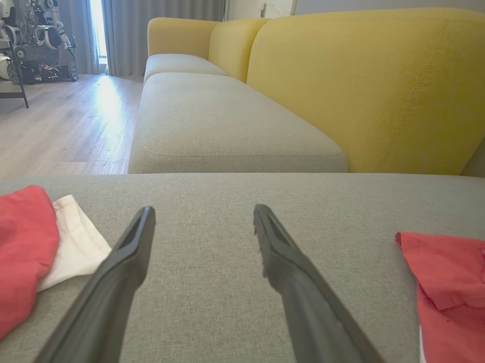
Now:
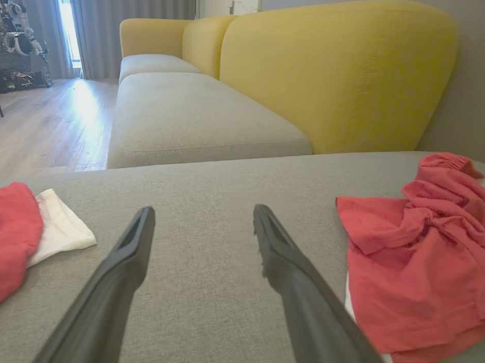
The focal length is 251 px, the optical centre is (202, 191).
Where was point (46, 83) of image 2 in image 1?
[72, 77]
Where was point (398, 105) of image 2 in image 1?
[449, 124]
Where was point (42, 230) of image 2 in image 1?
[57, 245]
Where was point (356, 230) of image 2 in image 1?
[429, 279]
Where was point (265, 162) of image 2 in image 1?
[304, 178]
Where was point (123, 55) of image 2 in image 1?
[149, 53]
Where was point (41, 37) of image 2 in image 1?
[70, 31]
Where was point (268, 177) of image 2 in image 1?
[311, 198]
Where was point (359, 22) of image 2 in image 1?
[413, 31]
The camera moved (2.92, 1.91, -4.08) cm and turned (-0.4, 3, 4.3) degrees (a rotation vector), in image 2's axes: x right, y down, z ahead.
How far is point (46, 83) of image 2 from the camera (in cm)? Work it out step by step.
Same point in image 1: (72, 77)
Lens distortion: small
Corrected for the turn = (72, 77) rotated by (0.4, -3, -4.3) degrees = (46, 82)
Shift in y = 82 - 83 = -1 px, too small to triangulate
Depth ≈ 274.8 cm
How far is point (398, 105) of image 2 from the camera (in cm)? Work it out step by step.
Same point in image 1: (449, 124)
Lens distortion: too large to triangulate
Depth ≈ 62.9 cm
